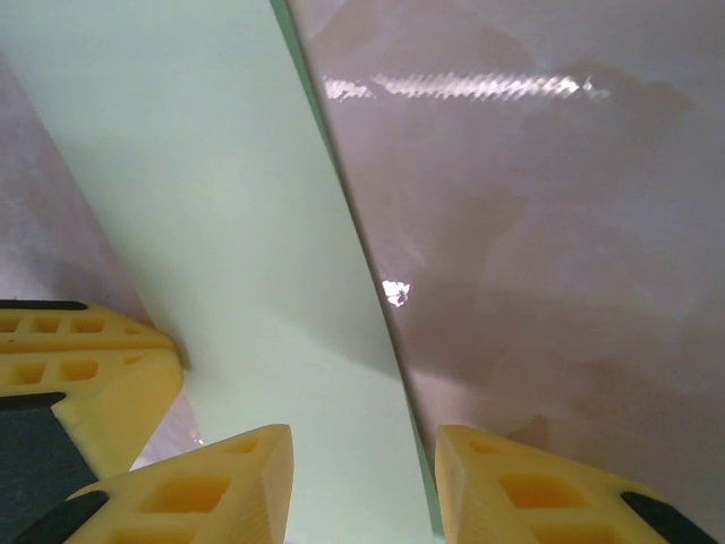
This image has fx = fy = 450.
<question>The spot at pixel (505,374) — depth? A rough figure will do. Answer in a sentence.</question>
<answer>The camera is 88 millimetres from the spot at pixel (505,374).</answer>
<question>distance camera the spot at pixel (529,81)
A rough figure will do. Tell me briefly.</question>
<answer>68 millimetres.</answer>
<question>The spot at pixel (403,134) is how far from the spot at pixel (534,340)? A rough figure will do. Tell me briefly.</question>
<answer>Best guess: 45 millimetres.</answer>
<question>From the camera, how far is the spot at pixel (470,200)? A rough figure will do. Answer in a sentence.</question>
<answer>It's 79 millimetres away.</answer>
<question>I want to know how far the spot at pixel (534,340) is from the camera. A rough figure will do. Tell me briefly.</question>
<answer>About 82 millimetres.</answer>
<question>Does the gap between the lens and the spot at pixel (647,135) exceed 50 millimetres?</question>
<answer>Yes</answer>
